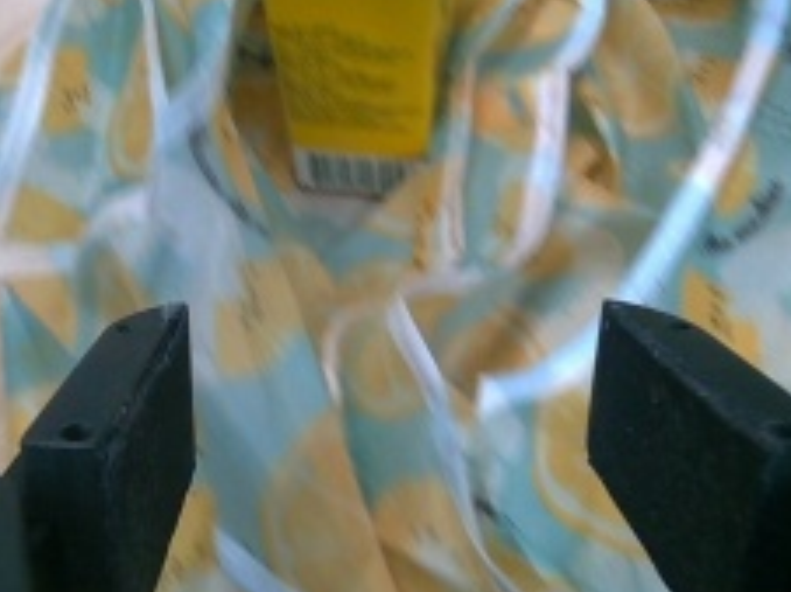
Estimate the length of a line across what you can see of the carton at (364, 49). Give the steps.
True span ≈ 4.1 cm
Edge pixels: (271, 49), (442, 49)
Span in the image = 442 − 271 = 171 px
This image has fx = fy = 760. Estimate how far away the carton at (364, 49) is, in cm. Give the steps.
Distance from the camera = focal length × true span / span in the image = 760 × 4.1 / 171 = 18.2 cm
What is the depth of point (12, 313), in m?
0.211
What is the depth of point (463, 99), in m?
0.215
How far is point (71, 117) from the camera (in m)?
0.214
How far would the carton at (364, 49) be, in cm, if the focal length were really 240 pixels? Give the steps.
Distance from the camera = focal length × true span / span in the image = 240 × 4.1 / 171 = 5.8 cm
